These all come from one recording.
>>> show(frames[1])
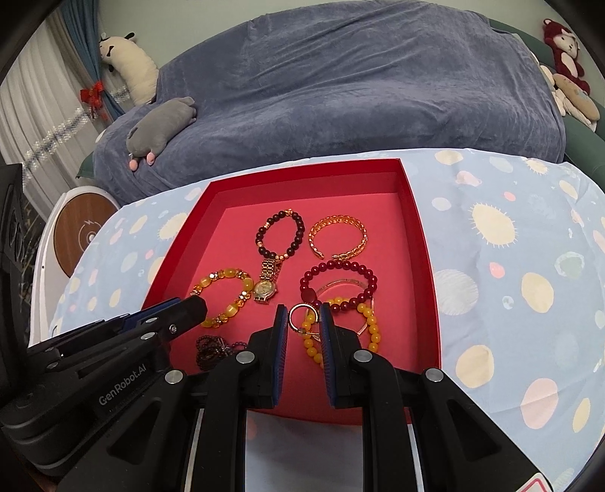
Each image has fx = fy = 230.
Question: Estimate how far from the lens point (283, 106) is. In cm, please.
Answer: 74.1 cm

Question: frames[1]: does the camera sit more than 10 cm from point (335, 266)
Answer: Yep

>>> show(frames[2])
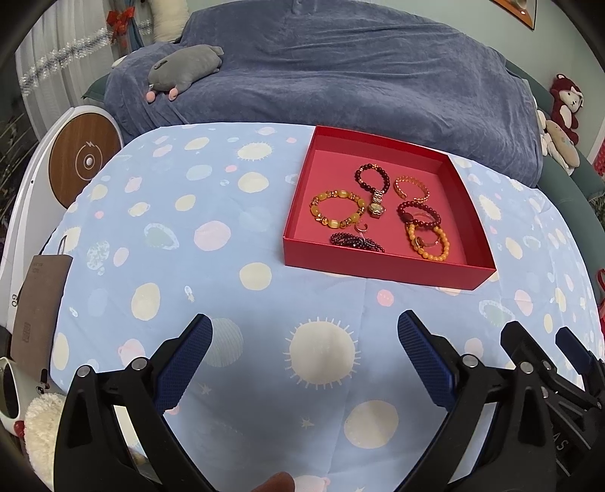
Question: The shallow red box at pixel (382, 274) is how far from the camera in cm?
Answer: 23.3 cm

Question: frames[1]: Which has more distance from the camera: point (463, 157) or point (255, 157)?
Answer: Point (255, 157)

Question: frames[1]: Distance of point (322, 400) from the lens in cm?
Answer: 14.7 cm

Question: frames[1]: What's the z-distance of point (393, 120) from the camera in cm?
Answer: 61.2 cm

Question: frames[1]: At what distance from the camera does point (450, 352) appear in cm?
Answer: 14.1 cm

